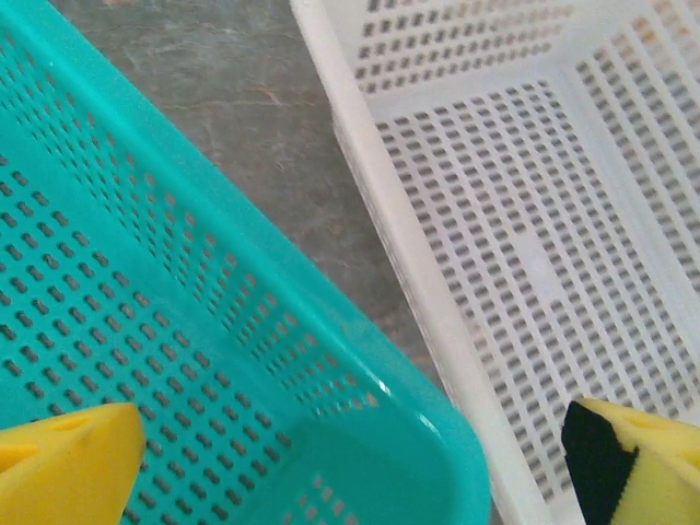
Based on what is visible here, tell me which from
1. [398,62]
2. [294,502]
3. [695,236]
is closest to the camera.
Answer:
[294,502]

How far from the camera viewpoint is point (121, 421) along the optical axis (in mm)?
88

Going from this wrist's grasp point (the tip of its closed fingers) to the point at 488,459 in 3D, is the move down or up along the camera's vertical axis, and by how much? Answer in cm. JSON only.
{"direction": "down", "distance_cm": 3.2}

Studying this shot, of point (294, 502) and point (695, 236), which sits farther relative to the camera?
point (695, 236)

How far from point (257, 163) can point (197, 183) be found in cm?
12.4

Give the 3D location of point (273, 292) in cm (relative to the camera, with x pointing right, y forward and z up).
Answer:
(-2.4, 14.5, -1.0)

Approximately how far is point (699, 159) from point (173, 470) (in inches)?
14.19

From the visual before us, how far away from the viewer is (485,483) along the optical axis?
142 mm

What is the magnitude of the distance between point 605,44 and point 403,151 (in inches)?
6.56

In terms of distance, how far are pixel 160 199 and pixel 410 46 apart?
0.176 metres

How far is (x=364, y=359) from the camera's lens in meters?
0.139

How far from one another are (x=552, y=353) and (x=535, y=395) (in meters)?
0.030

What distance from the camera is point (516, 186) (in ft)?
0.968

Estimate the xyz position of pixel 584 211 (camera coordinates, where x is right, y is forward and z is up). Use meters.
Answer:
(0.170, 0.303, 0.037)

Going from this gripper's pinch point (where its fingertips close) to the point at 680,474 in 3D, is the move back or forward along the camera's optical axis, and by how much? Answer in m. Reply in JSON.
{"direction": "back", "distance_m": 0.032}

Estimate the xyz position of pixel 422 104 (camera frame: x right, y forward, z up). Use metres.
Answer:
(0.052, 0.289, 0.107)

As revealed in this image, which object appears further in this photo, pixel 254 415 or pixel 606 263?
pixel 606 263

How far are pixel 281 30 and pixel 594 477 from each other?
0.297m

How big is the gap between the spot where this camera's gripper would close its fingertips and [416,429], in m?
0.059

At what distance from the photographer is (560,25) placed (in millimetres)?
294

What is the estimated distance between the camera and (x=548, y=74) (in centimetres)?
32.1

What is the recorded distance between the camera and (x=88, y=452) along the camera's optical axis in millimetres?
78

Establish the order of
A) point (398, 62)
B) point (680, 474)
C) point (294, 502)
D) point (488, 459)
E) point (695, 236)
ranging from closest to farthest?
point (680, 474)
point (488, 459)
point (294, 502)
point (398, 62)
point (695, 236)

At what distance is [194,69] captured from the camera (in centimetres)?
26.3

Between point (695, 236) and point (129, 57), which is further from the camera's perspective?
point (695, 236)

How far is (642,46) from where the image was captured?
0.908 ft

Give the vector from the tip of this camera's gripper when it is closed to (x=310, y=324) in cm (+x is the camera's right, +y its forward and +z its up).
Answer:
(-1.3, 4.9, 1.5)
